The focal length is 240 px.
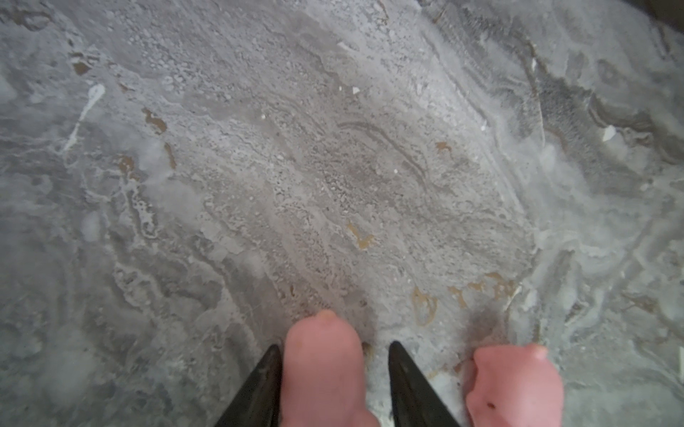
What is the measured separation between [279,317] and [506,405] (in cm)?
9.7

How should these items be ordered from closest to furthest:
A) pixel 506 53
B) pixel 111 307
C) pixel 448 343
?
pixel 111 307
pixel 448 343
pixel 506 53

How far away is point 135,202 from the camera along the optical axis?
0.306ft

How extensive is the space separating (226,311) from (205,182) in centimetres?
5.0

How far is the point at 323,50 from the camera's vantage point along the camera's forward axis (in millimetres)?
114

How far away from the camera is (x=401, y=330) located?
10.8 centimetres

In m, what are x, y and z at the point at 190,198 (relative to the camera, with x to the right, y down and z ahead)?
(-0.059, -0.007, 0.097)

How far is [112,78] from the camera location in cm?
9.6

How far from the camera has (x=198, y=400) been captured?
0.090m

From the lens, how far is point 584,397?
0.401 ft

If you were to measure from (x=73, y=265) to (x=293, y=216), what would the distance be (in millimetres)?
81

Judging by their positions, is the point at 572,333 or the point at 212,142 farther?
the point at 572,333

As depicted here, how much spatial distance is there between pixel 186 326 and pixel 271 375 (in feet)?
0.131

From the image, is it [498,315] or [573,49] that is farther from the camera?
[573,49]

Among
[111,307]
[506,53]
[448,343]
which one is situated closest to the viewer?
[111,307]

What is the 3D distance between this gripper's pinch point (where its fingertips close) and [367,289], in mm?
27

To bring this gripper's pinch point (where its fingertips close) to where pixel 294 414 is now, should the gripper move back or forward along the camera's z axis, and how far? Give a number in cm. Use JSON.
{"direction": "back", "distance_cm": 1.7}

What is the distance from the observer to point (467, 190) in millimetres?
122

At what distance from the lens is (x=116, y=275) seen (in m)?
0.090

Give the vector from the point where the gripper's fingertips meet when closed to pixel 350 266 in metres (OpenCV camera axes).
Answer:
(0.006, -0.030, 0.011)

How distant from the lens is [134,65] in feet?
0.323

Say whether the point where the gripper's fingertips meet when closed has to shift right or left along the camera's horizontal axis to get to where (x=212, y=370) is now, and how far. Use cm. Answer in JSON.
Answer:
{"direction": "left", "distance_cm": 4.8}

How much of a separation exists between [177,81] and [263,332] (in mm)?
104

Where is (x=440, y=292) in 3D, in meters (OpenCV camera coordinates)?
(0.049, 0.033, 0.113)

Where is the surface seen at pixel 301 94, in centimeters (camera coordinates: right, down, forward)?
(-1.6, -5.3, 11.0)

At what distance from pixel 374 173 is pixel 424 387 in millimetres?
79

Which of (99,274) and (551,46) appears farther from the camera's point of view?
(551,46)
